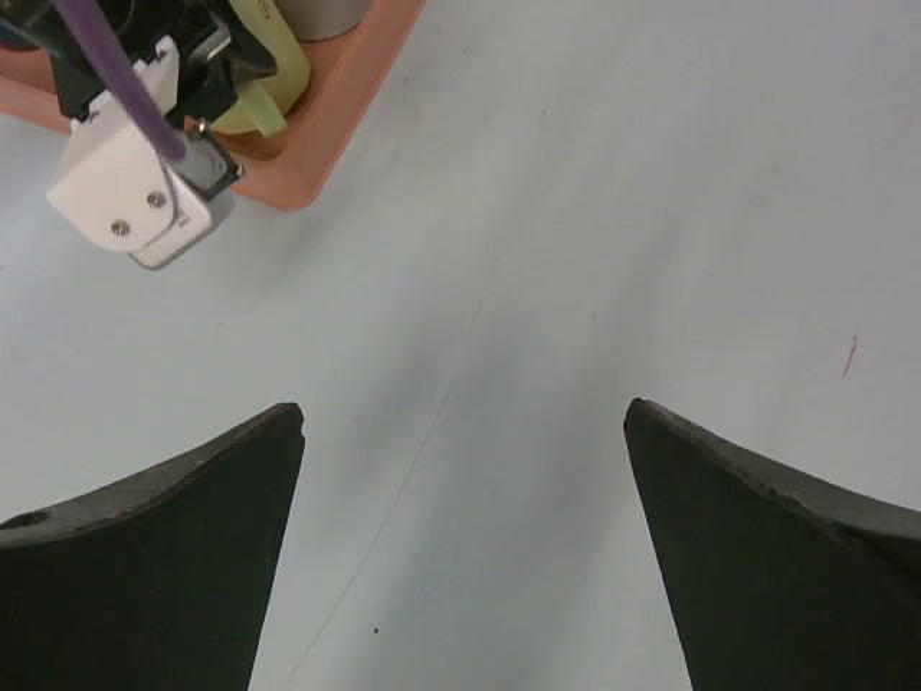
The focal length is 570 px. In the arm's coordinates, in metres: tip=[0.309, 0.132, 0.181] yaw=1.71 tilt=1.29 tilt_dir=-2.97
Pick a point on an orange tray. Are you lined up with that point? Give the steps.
Orange tray: pixel (289, 166)
Where the gripper would land if lowered vertically: (502, 498)
Error right in the picture ~ -0.125 m
Error up in the picture ~ 0.200 m
Picture right, in the arm's axes = (cos(yaw), sin(yaw)) = (cos(1.71), sin(1.71)) = (-0.139, 0.990)
Picture up, in the arm's axes = (-sin(yaw), cos(yaw)) = (-0.990, -0.139)
Move = error right * picture right + error up * picture up = -0.125 * (-0.139, 0.990) + 0.200 * (-0.990, -0.139) = (-0.181, -0.152) m
Goal = tip + move = (0.309, 0.132) + (-0.181, -0.152) = (0.128, -0.020) m
Length of the move = sqrt((-0.181)**2 + (-0.152)**2) = 0.236 m
Lined up (within 0.02 m)? 0.236 >= 0.02, so no
